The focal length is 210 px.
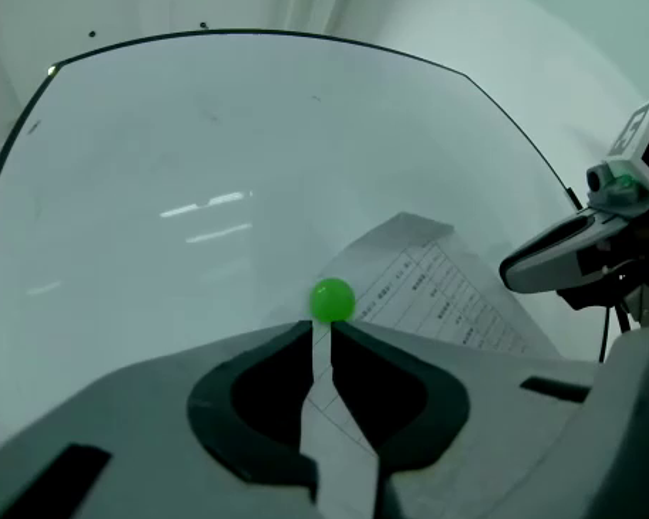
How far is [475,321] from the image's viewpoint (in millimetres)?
181

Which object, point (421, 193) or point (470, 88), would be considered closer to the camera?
point (421, 193)

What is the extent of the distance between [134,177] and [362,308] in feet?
0.695

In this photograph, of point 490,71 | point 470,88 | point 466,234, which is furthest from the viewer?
point 490,71

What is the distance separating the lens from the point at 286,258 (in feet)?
0.503

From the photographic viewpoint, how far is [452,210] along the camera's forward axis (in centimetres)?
22.3

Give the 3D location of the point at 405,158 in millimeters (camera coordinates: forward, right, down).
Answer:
(230, 99, -120)

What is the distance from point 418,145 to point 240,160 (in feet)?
0.751

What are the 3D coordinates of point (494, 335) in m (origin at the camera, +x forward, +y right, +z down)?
(0.181, 0.167, 0.082)

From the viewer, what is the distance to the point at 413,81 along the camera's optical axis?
1.124 ft

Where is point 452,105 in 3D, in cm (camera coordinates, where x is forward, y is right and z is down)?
(35.4, 28.9, -32.8)

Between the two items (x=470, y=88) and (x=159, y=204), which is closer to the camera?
(x=159, y=204)

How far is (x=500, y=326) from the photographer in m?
0.187

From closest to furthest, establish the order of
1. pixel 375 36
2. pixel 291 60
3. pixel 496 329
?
1. pixel 496 329
2. pixel 291 60
3. pixel 375 36

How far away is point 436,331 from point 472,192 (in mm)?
203

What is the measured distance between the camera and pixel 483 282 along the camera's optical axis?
20.1cm

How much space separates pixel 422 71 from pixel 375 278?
58.6cm

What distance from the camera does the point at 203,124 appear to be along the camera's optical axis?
16.8cm

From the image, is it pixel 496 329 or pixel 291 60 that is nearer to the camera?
pixel 496 329

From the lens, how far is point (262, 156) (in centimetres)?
17.4

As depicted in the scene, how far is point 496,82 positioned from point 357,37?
1.422 meters

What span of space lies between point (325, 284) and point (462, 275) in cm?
14.4

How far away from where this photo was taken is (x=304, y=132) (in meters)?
0.199
